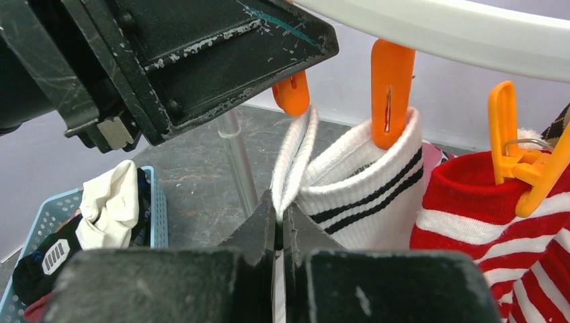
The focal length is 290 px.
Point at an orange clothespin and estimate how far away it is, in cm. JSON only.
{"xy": [392, 56], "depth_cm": 10.6}
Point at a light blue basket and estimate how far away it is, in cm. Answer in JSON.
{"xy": [60, 205], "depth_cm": 54.7}
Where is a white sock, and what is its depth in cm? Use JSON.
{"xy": [109, 202], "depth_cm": 44.2}
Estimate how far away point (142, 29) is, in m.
0.097
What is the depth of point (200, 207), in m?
0.584
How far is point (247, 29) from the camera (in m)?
0.109
